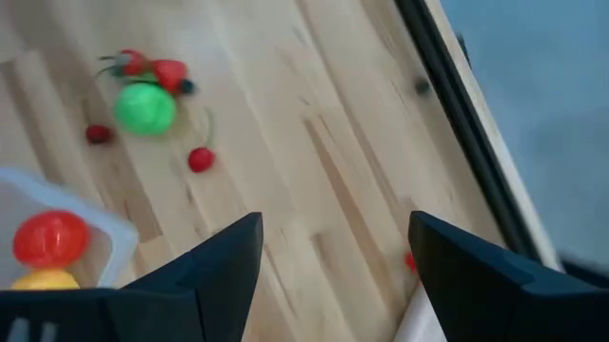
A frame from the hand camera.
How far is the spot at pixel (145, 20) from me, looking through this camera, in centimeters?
30.6 cm.

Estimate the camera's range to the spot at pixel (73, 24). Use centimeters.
30.7 cm.

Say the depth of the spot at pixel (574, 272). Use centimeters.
31.3 cm.

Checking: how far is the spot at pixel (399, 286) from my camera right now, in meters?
0.319 m.

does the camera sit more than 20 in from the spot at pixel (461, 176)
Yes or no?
No.

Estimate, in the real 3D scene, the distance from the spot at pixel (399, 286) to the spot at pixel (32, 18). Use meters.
0.460 m.

